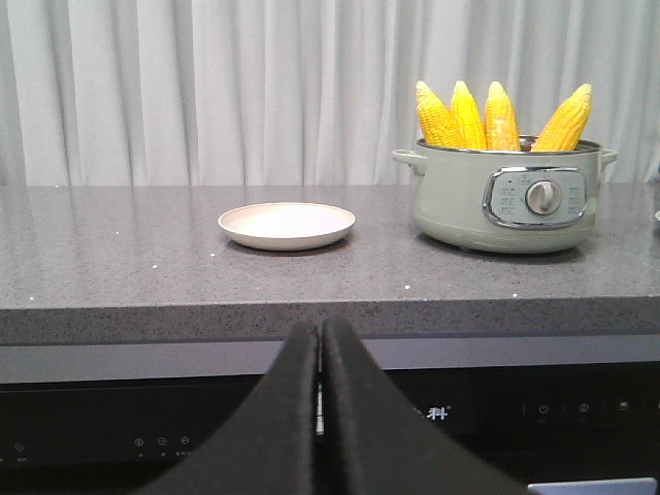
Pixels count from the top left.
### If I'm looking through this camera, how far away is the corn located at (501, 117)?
The corn located at (501, 117) sits about 30.0 inches away.

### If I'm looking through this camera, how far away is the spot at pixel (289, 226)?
The spot at pixel (289, 226) sits about 29.9 inches away.

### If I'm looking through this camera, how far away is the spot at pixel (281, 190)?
The spot at pixel (281, 190) sits about 42.2 inches away.

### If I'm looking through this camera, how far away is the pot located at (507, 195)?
The pot located at (507, 195) sits about 23.6 inches away.

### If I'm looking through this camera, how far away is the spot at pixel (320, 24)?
The spot at pixel (320, 24) sits about 41.0 inches away.

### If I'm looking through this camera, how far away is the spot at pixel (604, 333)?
The spot at pixel (604, 333) sits about 21.8 inches away.

